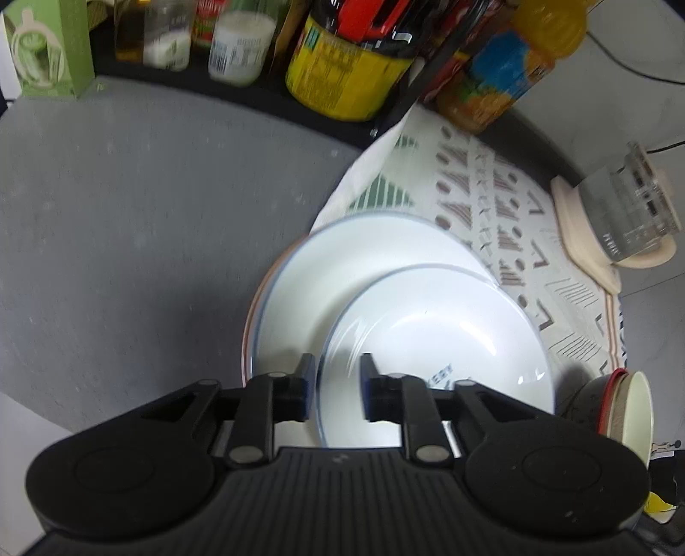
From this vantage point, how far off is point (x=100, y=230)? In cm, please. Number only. 17.5
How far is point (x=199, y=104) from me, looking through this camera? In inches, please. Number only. 9.2
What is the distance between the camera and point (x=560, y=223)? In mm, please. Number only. 392
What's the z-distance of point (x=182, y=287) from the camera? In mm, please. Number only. 189
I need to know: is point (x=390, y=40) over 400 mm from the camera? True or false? false
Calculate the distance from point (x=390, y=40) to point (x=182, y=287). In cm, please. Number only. 23.1
